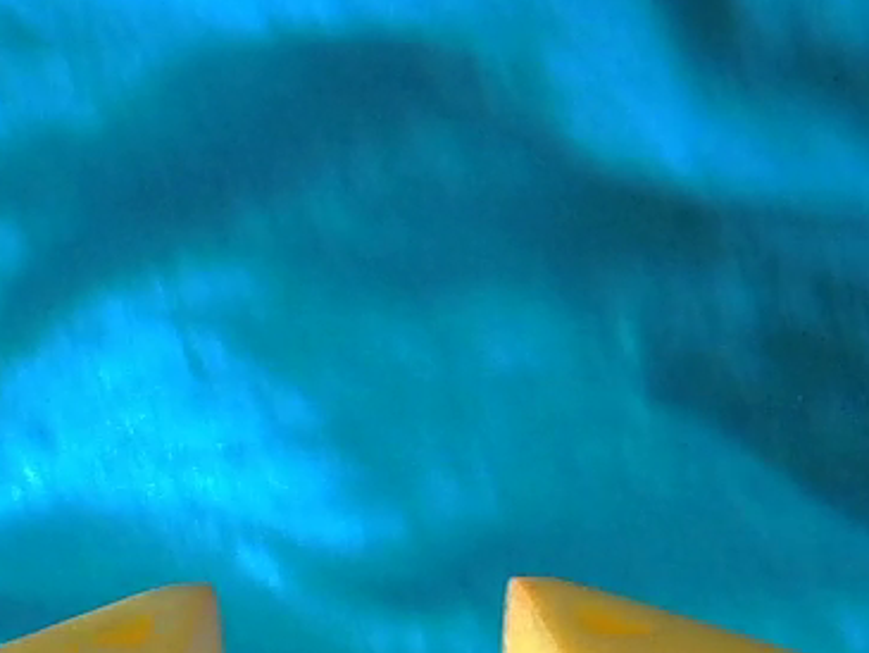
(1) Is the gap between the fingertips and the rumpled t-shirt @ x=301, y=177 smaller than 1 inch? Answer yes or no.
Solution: no
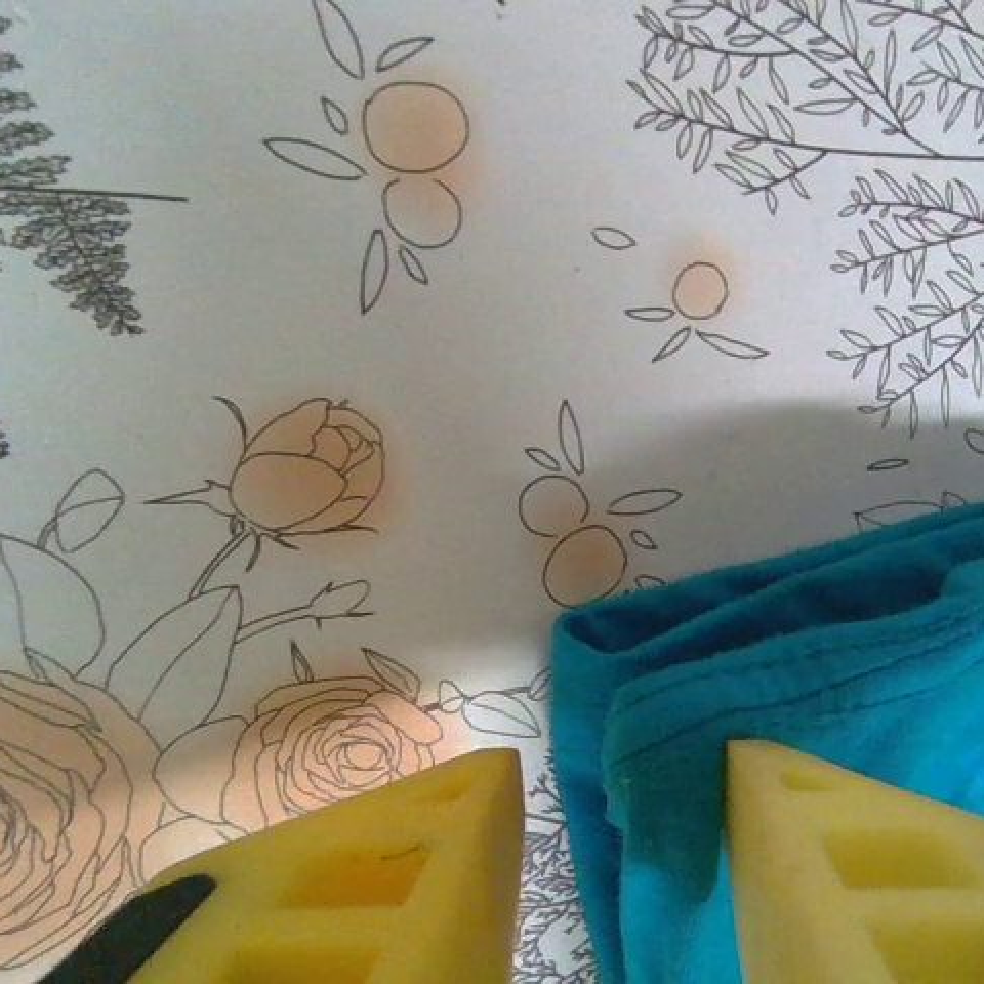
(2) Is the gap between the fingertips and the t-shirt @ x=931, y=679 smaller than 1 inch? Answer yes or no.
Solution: no
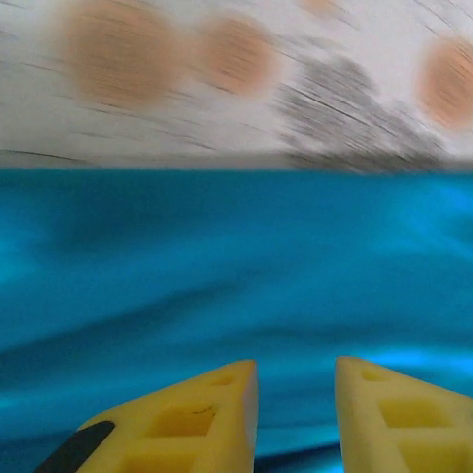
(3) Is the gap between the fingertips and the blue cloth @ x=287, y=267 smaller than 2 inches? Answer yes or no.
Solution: no
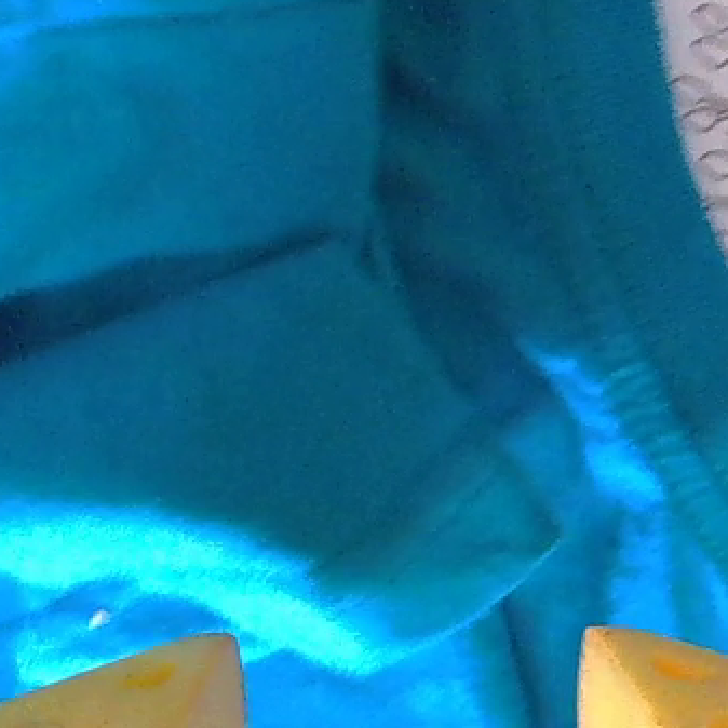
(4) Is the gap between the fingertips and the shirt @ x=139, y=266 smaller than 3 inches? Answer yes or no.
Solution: yes
